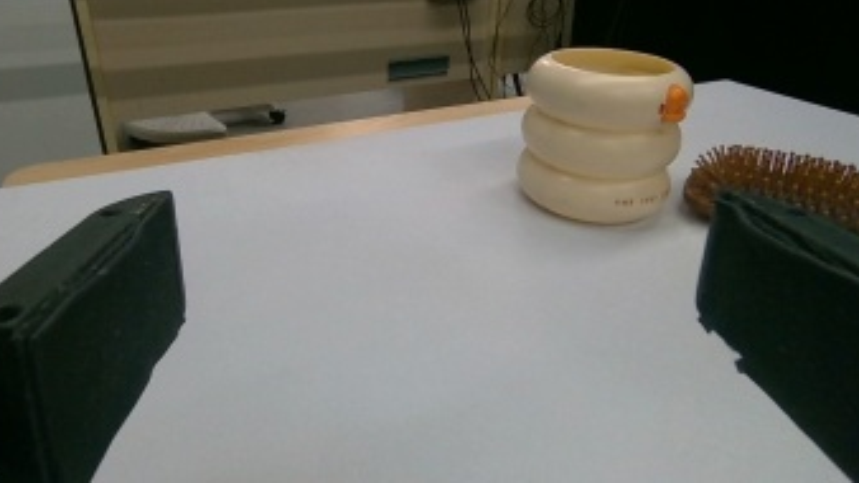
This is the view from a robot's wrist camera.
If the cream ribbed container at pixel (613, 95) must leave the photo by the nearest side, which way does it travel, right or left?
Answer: right
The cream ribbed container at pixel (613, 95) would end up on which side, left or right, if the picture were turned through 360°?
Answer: right
